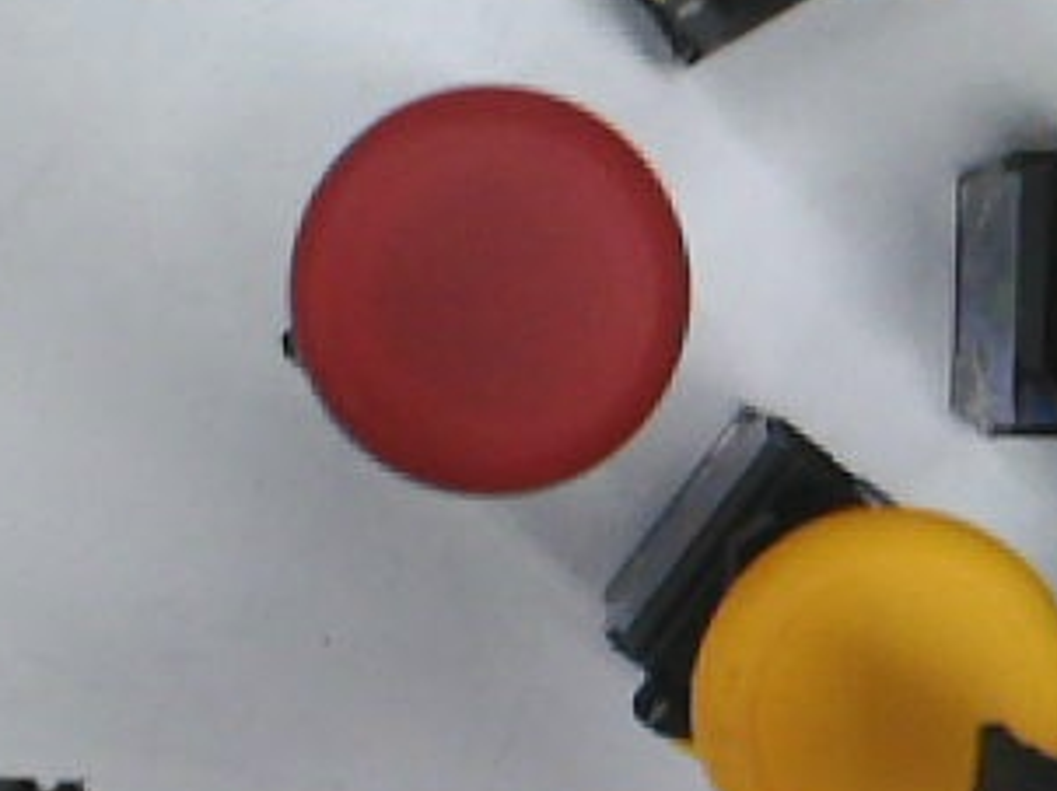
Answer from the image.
the red button at <488, 285>_width ... 3.8 centimeters
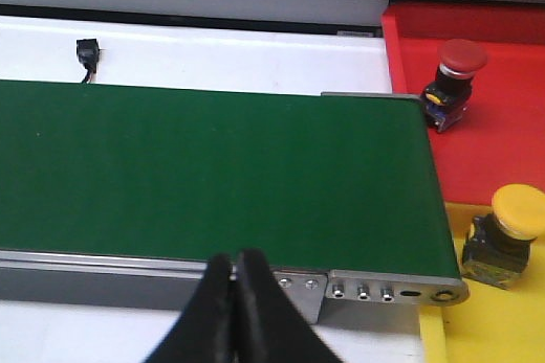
the red-capped button at <460, 54>_width ... 3.6 centimeters
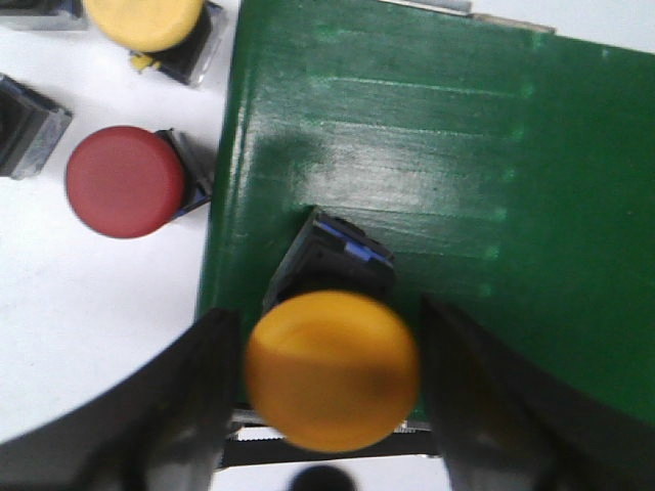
the yellow button at <333, 357>_width ... 4.0 centimeters
